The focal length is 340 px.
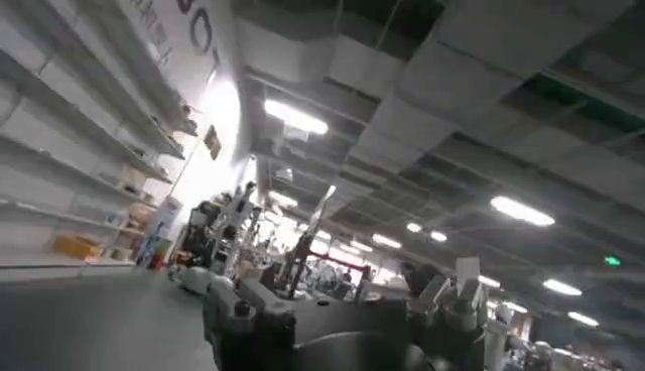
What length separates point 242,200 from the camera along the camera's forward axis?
15.428 feet

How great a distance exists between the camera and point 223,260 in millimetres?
5072
